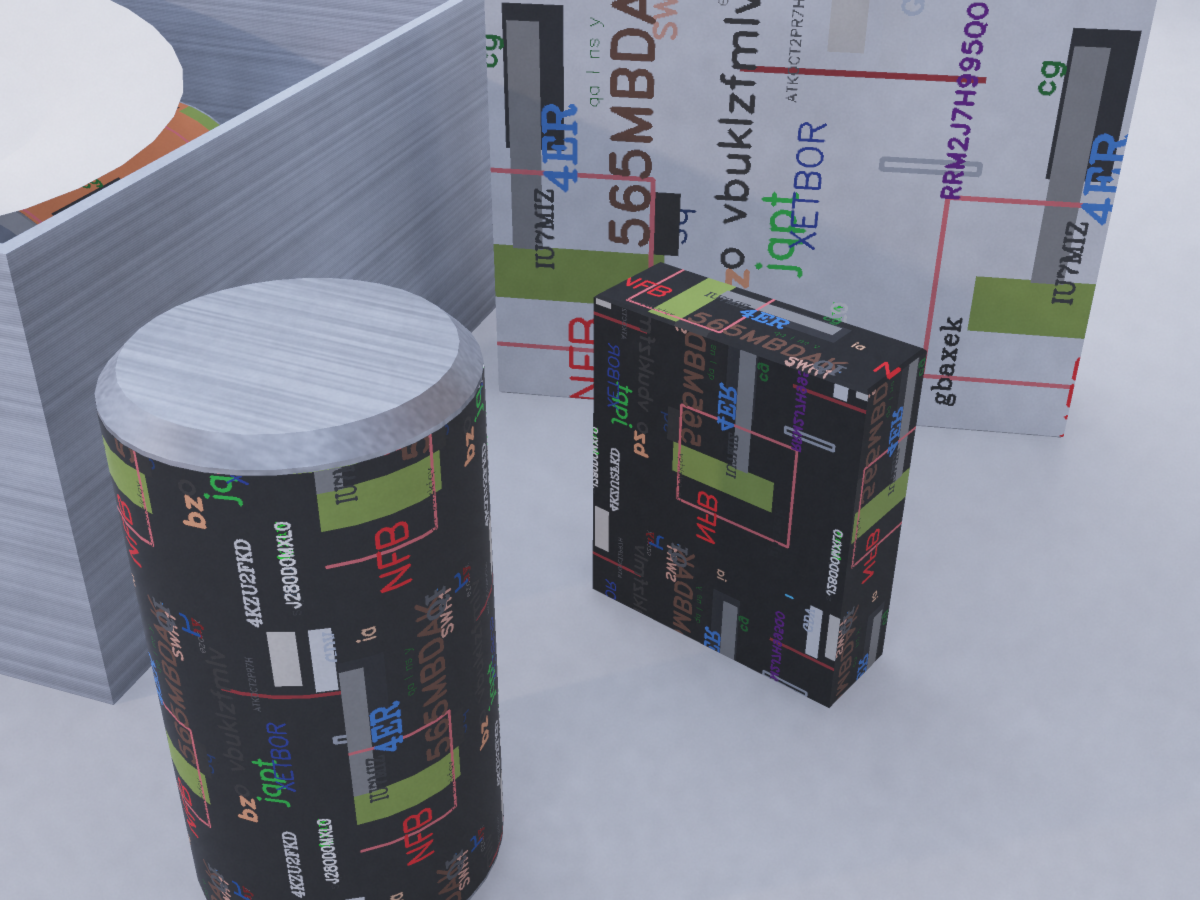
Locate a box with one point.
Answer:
(750,473)

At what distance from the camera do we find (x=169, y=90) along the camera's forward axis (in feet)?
1.498

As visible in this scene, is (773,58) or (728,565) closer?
(728,565)

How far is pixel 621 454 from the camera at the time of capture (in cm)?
34.8

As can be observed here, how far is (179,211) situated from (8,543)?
88 mm

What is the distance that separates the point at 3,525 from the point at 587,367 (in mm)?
202

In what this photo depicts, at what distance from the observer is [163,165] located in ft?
1.045

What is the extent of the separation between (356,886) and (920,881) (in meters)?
0.119

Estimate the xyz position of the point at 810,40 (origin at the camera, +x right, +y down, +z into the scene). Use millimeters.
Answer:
(61, -118, 395)

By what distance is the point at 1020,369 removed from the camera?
438 millimetres

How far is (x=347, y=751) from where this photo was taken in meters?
0.243

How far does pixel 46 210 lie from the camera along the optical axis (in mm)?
423

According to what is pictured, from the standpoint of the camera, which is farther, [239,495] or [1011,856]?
[1011,856]

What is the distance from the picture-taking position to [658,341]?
0.323m

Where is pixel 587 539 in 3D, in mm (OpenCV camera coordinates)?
(-4, 26, 399)

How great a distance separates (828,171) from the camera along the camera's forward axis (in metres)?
0.414

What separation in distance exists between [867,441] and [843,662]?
64 millimetres

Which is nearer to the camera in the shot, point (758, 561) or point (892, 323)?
point (758, 561)
